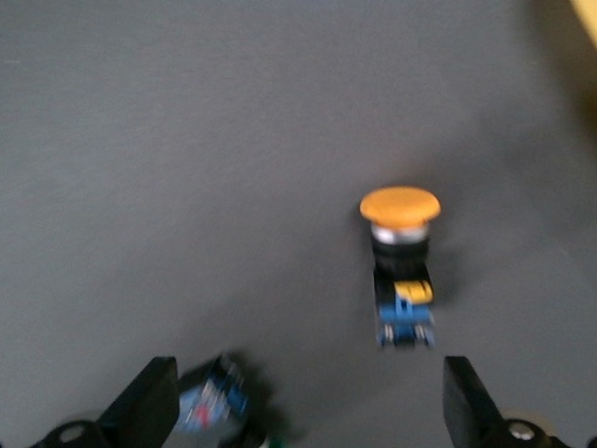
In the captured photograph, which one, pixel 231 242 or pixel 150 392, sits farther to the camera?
pixel 231 242

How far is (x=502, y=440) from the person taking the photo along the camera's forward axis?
9.9 centimetres

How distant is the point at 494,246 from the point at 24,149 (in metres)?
0.265

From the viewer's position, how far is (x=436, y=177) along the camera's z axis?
23.7cm

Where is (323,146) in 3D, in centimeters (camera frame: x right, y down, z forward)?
(1.3, -4.1, 23.8)

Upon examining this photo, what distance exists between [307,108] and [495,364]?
0.192 m

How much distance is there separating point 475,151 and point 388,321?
0.099 m

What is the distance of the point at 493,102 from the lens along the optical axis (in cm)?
21.9

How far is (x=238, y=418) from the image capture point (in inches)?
10.91

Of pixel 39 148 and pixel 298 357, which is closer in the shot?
pixel 39 148

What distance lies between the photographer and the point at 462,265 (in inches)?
9.95

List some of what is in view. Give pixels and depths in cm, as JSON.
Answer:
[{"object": "orange-capped button", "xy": [400, 264], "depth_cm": 22.6}]

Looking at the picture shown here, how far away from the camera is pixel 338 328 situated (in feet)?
0.908

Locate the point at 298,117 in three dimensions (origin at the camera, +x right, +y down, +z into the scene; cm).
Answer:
(0.0, -5.5, 23.4)

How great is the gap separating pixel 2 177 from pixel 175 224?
3.91 inches

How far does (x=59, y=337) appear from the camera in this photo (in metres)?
0.301

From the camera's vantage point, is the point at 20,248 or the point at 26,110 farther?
the point at 20,248

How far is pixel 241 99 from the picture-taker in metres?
0.234
